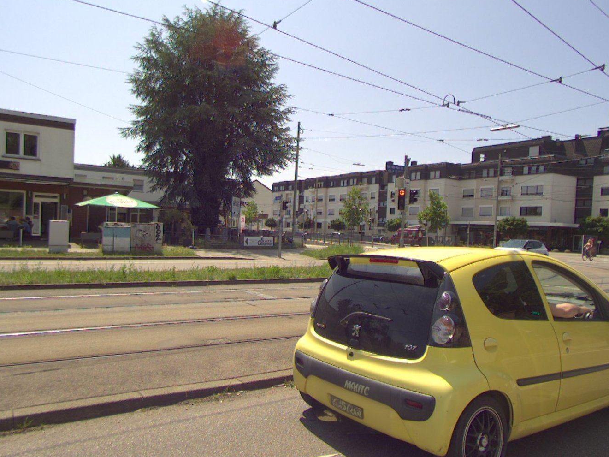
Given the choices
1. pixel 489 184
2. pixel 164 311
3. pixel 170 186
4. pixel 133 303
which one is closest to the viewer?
pixel 164 311

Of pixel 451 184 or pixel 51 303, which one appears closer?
pixel 51 303

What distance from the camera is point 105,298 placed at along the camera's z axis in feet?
27.2

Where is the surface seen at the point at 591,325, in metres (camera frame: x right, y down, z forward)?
(2.27, 0.75, 3.91)

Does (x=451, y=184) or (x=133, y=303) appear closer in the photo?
(x=133, y=303)

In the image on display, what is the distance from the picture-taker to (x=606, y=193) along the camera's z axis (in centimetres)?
6350

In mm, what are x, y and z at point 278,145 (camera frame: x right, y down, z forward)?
(-2329, -6735, 38720)

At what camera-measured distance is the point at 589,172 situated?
219 feet

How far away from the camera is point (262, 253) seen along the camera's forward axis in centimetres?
2557

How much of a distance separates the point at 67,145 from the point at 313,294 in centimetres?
2533

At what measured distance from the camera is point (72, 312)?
6842mm

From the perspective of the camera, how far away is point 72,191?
1095 inches

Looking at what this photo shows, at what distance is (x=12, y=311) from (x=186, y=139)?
1152 inches

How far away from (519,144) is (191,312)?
73.3m

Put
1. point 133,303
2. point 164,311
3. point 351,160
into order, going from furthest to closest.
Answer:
1. point 351,160
2. point 133,303
3. point 164,311

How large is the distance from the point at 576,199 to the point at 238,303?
233ft

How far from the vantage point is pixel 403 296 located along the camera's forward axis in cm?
325

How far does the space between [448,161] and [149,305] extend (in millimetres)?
72430

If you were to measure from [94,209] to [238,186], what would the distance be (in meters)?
13.8

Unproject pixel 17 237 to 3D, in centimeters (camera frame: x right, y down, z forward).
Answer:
(-1423, 41, 2104)

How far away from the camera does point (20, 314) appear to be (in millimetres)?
6510

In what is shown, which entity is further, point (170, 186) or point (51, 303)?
point (170, 186)

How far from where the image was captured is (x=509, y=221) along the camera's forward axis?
63.3 m
